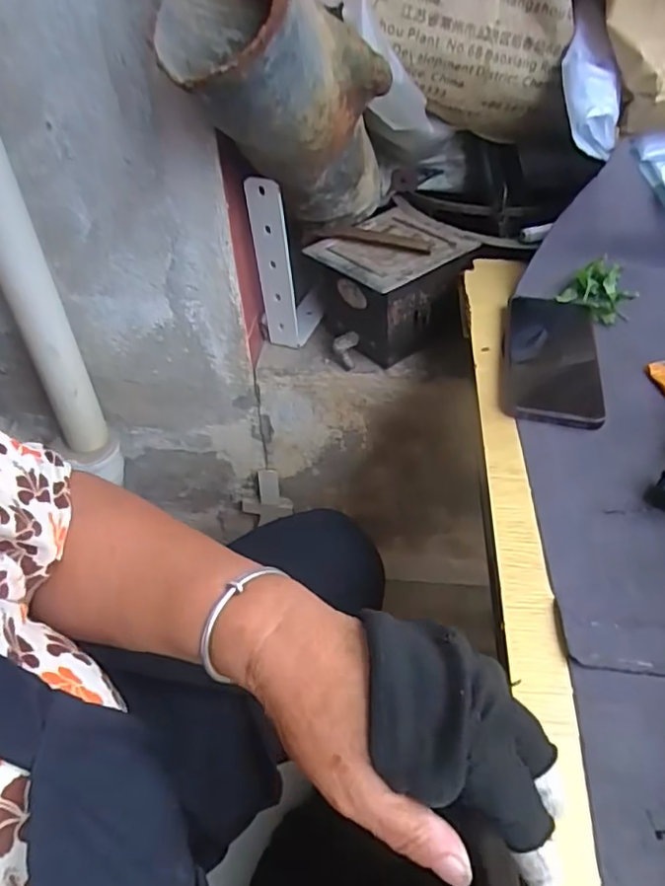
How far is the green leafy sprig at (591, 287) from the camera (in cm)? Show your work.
Endpoints: (568, 282), (624, 317)
Physical size ≈ 6.4 cm
Size in pixels = √((624 - 568)² + (317 - 282)²) = 66 px
Focal length ≈ 600 px
Distance from the camera = focal length · physical size / size in pixels = 600 · 6.4 / 66 = 58.2 cm
